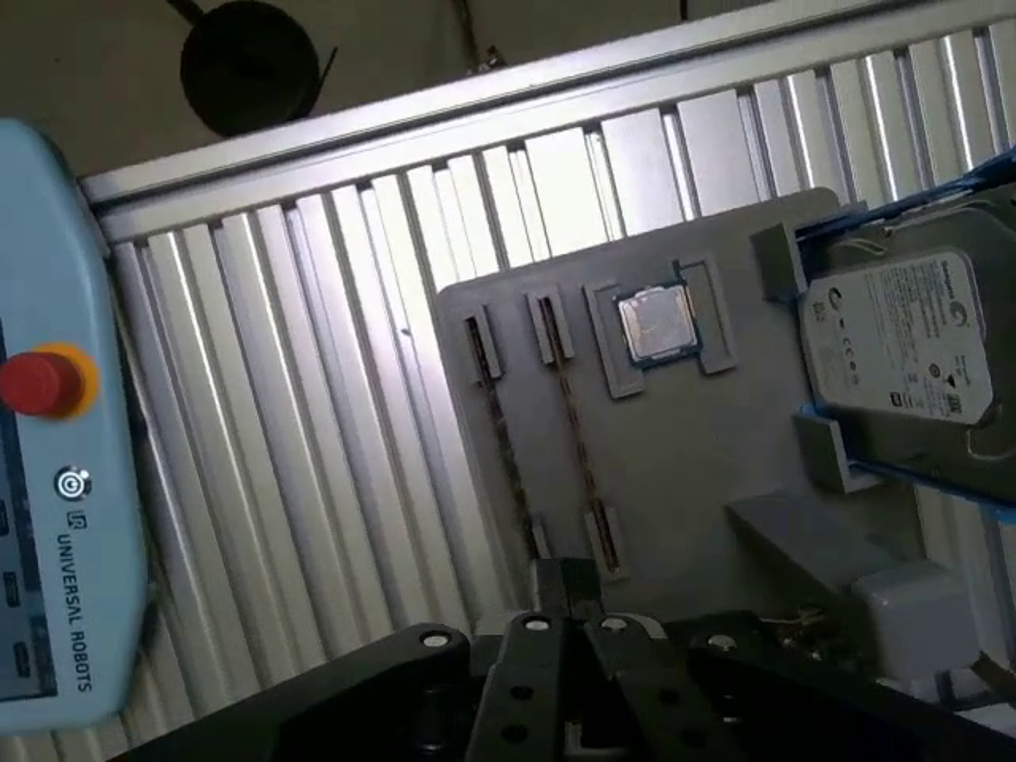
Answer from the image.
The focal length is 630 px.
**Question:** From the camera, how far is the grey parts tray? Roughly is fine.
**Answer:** The camera sees the grey parts tray at a depth of 12 in.

